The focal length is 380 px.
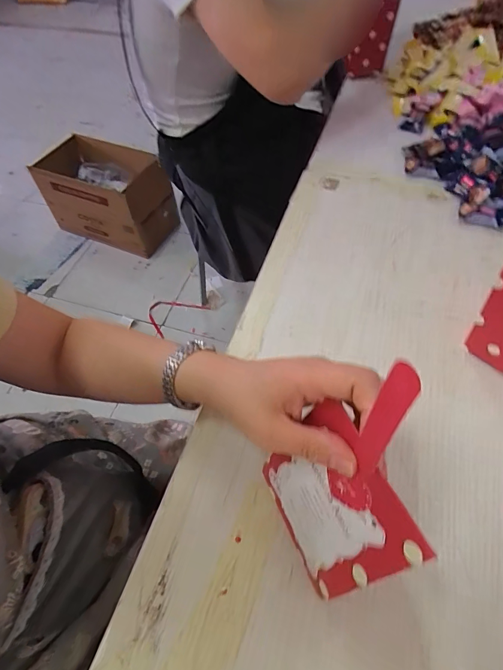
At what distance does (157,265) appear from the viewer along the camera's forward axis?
1438 mm

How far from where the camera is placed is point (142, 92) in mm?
752

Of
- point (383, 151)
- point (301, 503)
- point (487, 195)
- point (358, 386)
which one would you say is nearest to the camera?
point (358, 386)

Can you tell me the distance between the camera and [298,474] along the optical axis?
10.23 inches

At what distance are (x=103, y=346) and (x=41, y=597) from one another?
0.730 ft

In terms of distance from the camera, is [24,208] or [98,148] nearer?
[98,148]

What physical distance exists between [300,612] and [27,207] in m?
1.871

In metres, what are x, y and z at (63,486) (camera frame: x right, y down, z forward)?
(-0.182, 0.147, 0.369)

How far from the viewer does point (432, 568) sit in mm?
276

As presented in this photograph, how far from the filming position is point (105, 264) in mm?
1530

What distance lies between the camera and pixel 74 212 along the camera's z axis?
1.450 meters

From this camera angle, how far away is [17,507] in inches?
13.47

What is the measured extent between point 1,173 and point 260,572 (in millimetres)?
2313

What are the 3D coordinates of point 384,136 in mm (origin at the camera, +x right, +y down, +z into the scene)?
(208, -312, 600)

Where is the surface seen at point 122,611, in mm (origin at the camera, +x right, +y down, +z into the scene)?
(-89, 192, 265)

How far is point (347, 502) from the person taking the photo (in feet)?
0.728

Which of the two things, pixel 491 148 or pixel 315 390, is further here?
pixel 491 148

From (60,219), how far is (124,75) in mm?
1016

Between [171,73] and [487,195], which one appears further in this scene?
[171,73]

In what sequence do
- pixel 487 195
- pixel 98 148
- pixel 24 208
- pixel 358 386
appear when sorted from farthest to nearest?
pixel 24 208
pixel 98 148
pixel 487 195
pixel 358 386

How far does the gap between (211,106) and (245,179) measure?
13.9 cm

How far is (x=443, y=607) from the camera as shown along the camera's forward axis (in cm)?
26.5

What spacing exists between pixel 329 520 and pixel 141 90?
2.730 ft
